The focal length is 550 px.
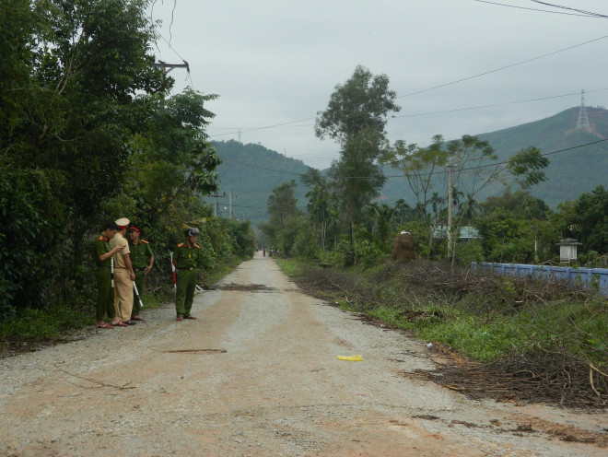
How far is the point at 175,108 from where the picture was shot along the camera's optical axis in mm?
17531

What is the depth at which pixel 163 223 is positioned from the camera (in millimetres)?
17266

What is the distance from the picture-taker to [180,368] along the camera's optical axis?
6555 millimetres

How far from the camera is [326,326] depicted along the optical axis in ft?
36.3

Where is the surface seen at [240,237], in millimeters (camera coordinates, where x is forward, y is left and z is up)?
(65438, 7451, -1033)

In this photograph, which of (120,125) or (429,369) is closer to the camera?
(429,369)

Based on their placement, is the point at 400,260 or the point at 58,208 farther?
the point at 400,260

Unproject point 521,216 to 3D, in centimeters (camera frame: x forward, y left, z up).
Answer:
(4584, -1802, 95)

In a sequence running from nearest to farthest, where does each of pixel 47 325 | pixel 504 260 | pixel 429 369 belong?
1. pixel 429 369
2. pixel 47 325
3. pixel 504 260

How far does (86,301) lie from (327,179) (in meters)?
36.4

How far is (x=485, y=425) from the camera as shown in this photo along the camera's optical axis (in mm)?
4691

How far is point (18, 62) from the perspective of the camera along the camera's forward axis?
28.7 feet

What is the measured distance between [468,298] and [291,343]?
6.37 meters

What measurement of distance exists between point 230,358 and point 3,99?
18.0 feet

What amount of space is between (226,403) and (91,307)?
793cm

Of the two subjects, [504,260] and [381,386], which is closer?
[381,386]

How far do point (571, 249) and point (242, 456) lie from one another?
81.9 ft

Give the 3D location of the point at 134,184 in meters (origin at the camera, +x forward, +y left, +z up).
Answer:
(14.08, 4.29, 1.11)

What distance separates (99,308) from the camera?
1013 cm

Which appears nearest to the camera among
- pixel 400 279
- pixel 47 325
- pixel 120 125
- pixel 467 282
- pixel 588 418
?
pixel 588 418

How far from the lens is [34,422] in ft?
14.5

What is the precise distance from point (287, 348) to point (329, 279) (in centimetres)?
1763

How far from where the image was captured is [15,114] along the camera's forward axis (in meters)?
8.99
